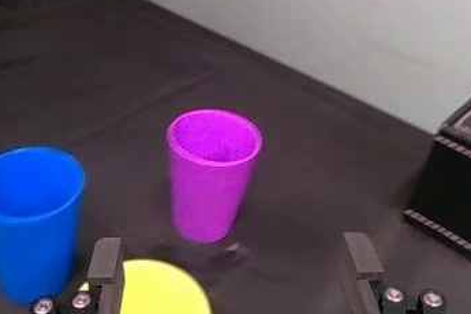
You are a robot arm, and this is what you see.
**Question:** What's the grasp width for the purple cup near (215, 145)? Report lengths in centimeters. Roughly is fine.
**Answer:** I'd say 5cm.

**Question:** Next: overall length of the purple cup near (215, 145). Report lengths in centimeters. Roughly is fine.
**Answer:** 10cm, roughly.

**Question:** Looking at this photo, what's the depth of the blue cup near (23, 195)? Report lengths in centimeters. Roughly is fine.
**Answer:** About 35cm.

